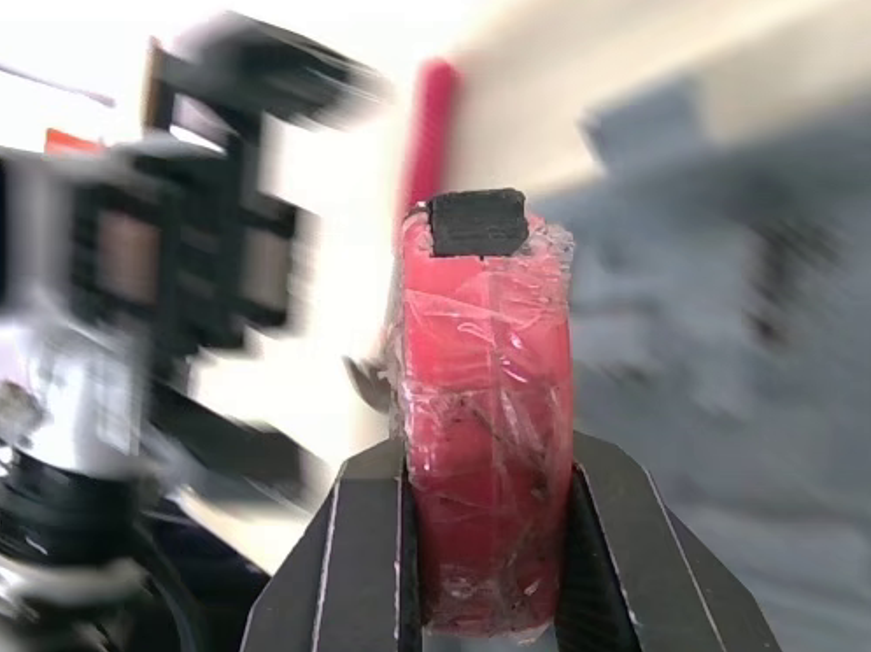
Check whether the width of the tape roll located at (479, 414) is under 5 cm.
Yes.

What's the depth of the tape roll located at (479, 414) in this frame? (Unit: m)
0.07 m.

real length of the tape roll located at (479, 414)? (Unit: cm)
5 cm.

